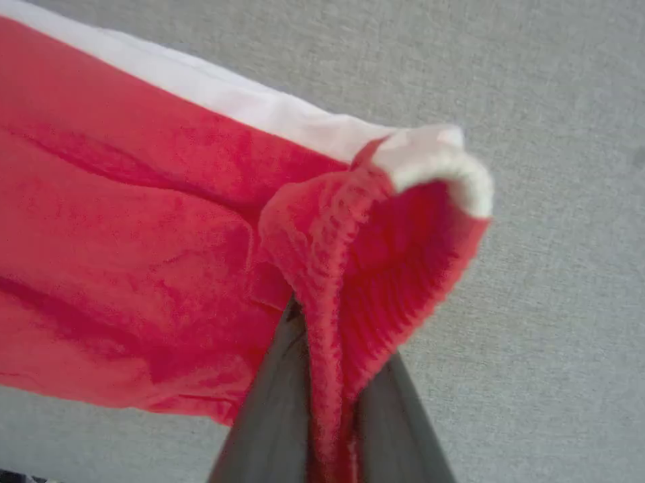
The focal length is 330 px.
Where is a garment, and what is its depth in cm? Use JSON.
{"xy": [119, 217], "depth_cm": 13.5}
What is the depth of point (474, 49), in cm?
14.6
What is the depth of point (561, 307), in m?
0.164
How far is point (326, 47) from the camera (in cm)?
14.0
